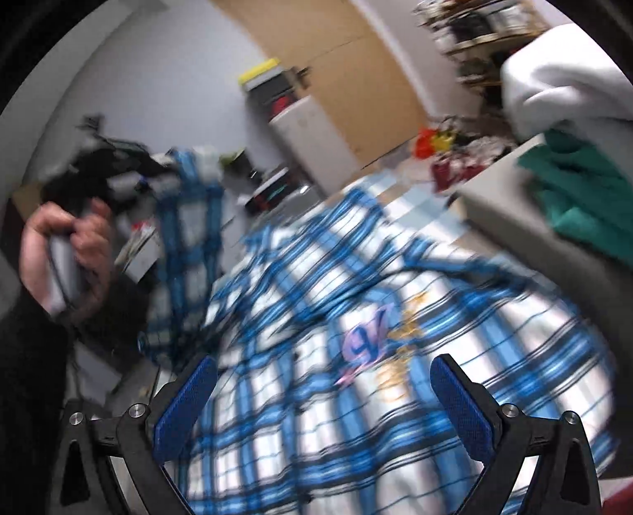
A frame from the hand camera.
Q: The sleeve @ [188, 225] — depth? A rough figure will do. Say it as you would aloud.
A: Thirty-one centimetres
Q: Report the depth value at point [114, 351]. A rough figure will do. Say it as you would aloud.
A: One hundred eighty-one centimetres
Q: From the camera, how far is point [137, 322]? A rough figure will do. Say it as you would aloud.
A: One hundred sixty-seven centimetres
Q: Does point [227, 477] lie beyond 8.9 centimetres of the camera? Return a boolean.
A: True
Q: I want to know how far point [483, 209] is from the camera. A rough figure will do. Say it as you would aloud.
A: Twenty-two centimetres
Q: how far away is the sleeve @ [188, 225] from point [137, 322]
A rough figure will do. Say it as you would aloud.
A: One hundred ninety-six centimetres
Q: Need depth of point [363, 139] from the camera. A rough figure will do. Say it as you would aloud.
A: One hundred eighty-five centimetres
Q: Please report the distance between the lens and point [332, 153]. A rough figure will do. Say it as you would aloud.
A: One hundred thirty-nine centimetres
